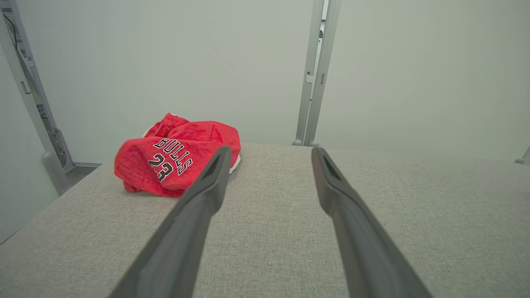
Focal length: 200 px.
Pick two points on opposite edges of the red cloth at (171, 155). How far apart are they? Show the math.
True size ~ 19.2 cm
Endpoints: (124, 184), (225, 124)
Size in the image = sqrt((225 - 124)**2 + (184 - 124)**2) = 117 px
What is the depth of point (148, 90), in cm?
74.1
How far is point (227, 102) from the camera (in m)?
0.76
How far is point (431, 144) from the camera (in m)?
0.81
